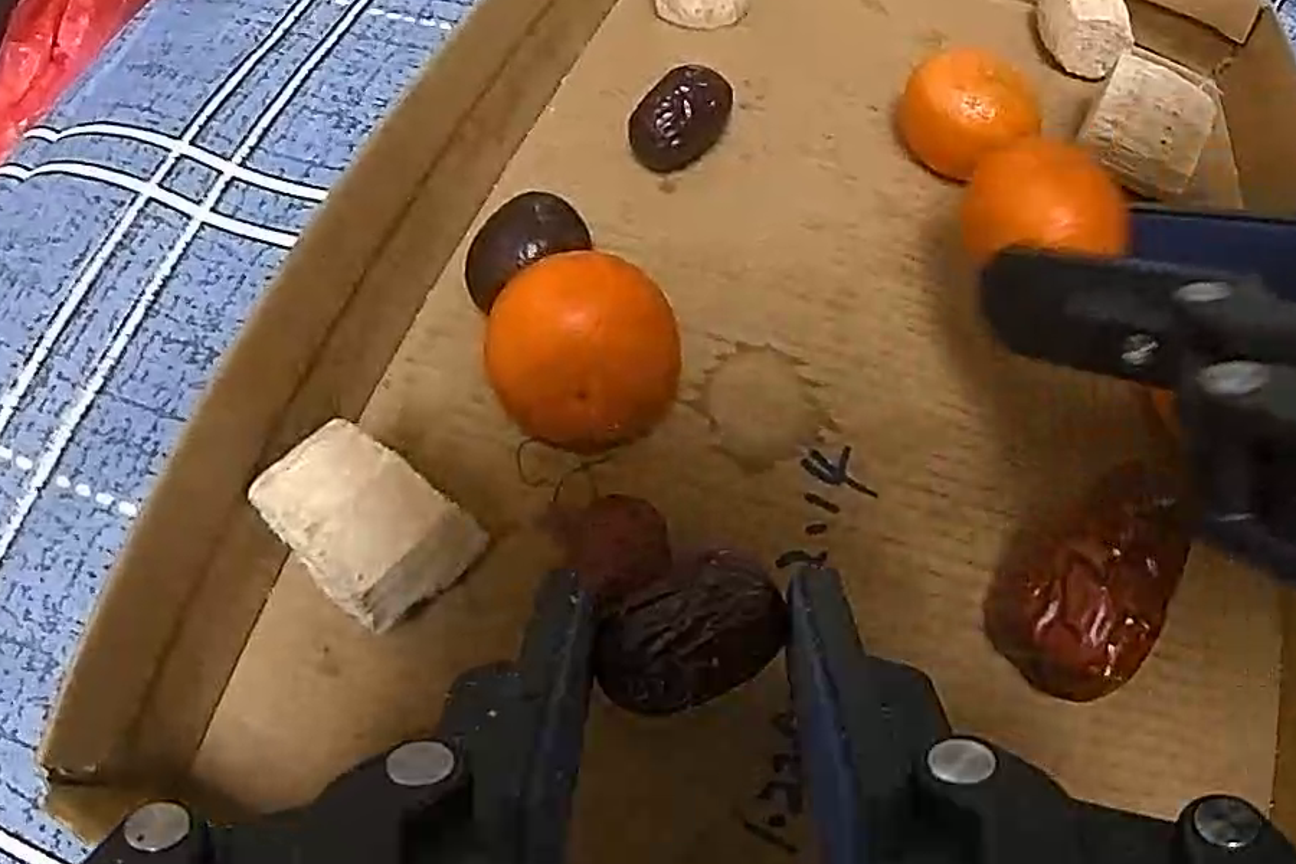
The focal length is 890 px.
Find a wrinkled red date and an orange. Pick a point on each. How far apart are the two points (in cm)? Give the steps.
Wrinkled red date: pixel (1074, 602), depth ≈ 12.6 cm
Orange: pixel (579, 349), depth ≈ 13.9 cm
Difference across the image ≈ 8.7 cm
Depth difference = 13.9 - 12.6 = 1.3 cm
Distance = sqrt(difference across the image^2 + depth difference^2) = sqrt(8.7^2 + 1.3^2) = 8.8 cm
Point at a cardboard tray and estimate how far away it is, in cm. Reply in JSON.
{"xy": [851, 414], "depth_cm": 16.7}
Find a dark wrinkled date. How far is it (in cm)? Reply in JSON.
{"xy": [676, 121], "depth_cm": 18.9}
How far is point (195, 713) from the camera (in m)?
0.122
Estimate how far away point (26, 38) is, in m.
0.450
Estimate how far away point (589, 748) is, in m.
0.131
